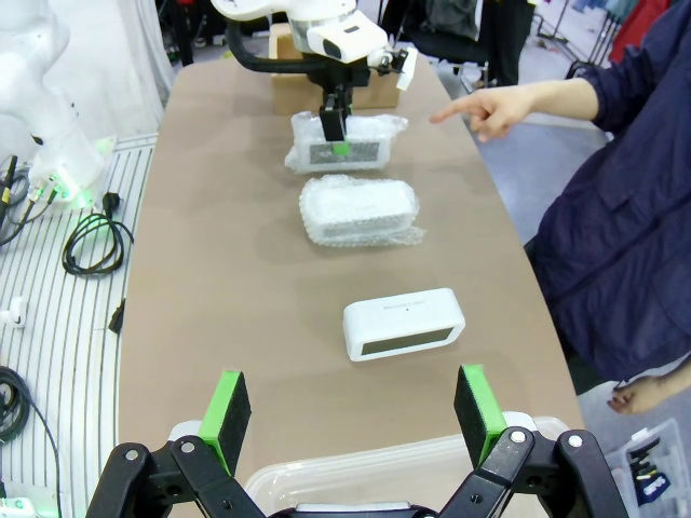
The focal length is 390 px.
distance from the surface at 633,444 to the surface at 653,138 is roughly 1.344 m
The Euclidean distance from the surface at 424,368 to the surface at 530,79 measures 2.914 m.
The z-distance from the camera to the surface at 530,79 is 2.544 m.
The surface at 633,444 is at a depth of 1.138 m.
Measured from the camera, the surface at 156,366 is 0.451 m away.
